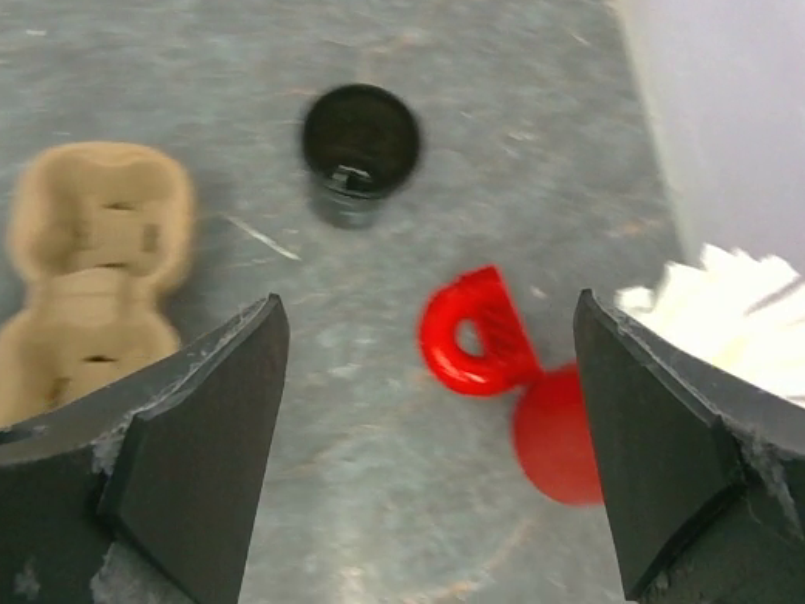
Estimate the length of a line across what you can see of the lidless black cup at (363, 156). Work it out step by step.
True span ≈ 8.0 cm
Endpoints: (303, 156), (419, 156)
Apparent span = 419 - 303 = 116 px
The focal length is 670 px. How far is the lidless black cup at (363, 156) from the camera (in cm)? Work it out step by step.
Depth = focal length × true span / apparent span = 670 × 8.0 / 116 = 46.2 cm
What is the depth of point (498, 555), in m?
0.48
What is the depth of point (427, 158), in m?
0.59
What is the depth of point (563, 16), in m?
0.69
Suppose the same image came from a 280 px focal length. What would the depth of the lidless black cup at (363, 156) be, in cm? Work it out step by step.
Depth = focal length × true span / apparent span = 280 × 8.0 / 116 = 19.3 cm
